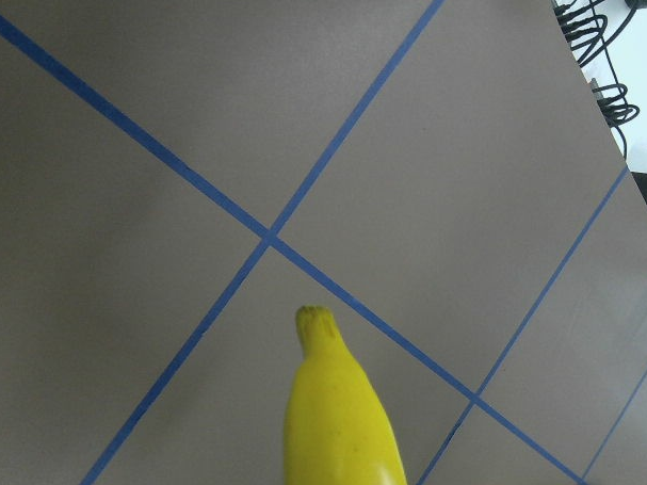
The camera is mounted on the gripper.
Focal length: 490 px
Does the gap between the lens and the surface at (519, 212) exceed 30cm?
Yes
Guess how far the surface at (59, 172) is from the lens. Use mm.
Around 352mm.
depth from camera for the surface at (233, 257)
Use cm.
The depth is 43.6cm.
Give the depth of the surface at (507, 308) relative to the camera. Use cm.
65.1cm, roughly.
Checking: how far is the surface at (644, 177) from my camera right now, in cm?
I'd estimate 86.3cm.
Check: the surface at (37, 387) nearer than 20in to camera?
Yes
